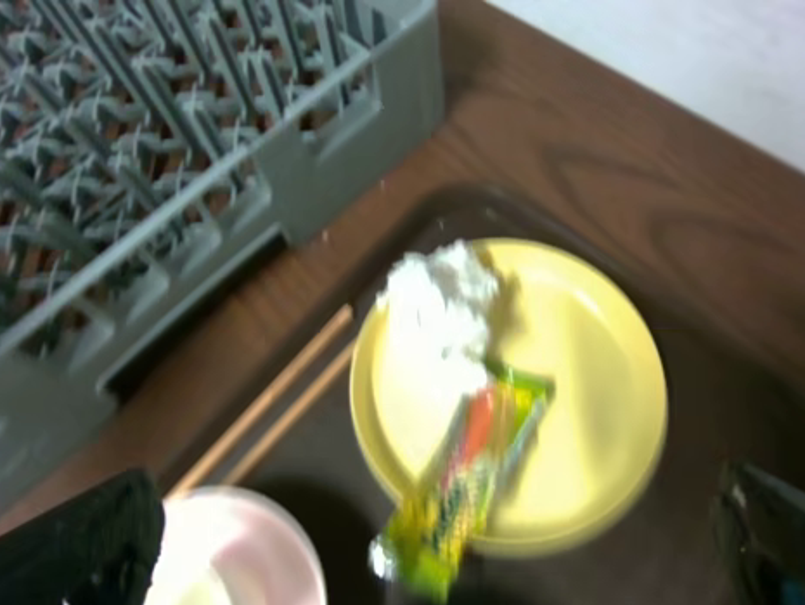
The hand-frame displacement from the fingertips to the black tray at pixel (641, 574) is 11.8 centimeters right, 19.0 centimeters down and 14.9 centimeters forward.
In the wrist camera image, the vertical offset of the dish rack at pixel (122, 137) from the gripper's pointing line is 1.4 centimeters up.
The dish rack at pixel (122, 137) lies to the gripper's left.
